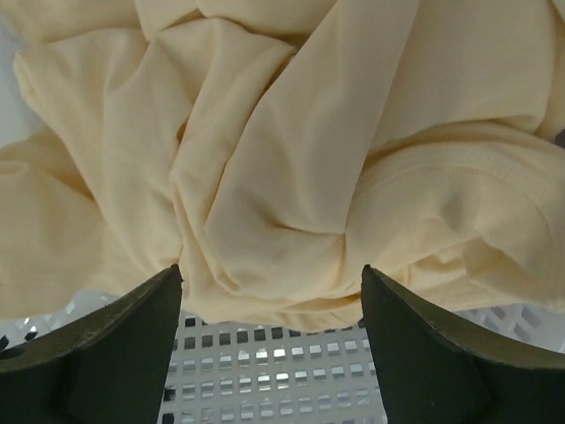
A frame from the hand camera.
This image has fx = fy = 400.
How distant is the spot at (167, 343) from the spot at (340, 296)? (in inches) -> 3.6
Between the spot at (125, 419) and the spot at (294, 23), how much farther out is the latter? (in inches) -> 1.6
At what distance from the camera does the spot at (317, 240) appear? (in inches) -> 6.3
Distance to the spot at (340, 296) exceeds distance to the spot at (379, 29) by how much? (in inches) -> 3.0
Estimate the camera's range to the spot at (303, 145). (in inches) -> 5.4
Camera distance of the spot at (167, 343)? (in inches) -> 5.1
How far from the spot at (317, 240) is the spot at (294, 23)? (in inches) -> 3.1
